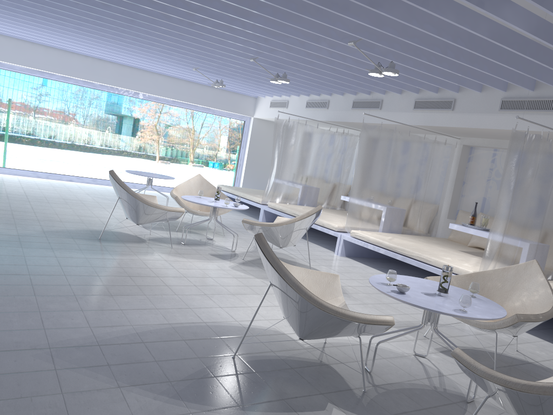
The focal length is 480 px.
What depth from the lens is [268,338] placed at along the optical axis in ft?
10.5

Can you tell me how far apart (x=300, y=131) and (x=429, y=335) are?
5381 millimetres

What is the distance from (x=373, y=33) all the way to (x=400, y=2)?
2.61 feet

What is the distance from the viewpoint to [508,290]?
12.4ft

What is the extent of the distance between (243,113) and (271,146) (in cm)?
108

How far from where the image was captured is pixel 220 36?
5668mm

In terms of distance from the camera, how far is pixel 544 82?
5082 millimetres

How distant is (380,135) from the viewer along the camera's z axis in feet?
21.9

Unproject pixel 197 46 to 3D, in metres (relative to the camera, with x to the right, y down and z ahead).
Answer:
(-1.09, -2.22, 6.62)

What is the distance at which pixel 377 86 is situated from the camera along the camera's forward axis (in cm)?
704

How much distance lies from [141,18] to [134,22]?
349 millimetres

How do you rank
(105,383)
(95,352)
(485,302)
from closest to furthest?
1. (105,383)
2. (95,352)
3. (485,302)

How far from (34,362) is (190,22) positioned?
4.22 m

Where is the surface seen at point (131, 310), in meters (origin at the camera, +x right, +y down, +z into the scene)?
(-0.99, 0.70, 3.27)

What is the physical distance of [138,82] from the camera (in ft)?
31.9

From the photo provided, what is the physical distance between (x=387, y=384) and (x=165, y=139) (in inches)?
402

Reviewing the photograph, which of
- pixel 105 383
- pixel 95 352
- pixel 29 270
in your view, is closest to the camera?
pixel 105 383

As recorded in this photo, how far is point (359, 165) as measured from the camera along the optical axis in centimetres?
656

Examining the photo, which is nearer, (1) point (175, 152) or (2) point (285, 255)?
(2) point (285, 255)

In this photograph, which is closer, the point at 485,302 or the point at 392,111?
the point at 485,302

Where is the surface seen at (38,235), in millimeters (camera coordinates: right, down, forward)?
(-2417, 282, 4854)

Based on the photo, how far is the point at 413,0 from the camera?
346 centimetres

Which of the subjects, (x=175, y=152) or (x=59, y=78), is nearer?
(x=59, y=78)
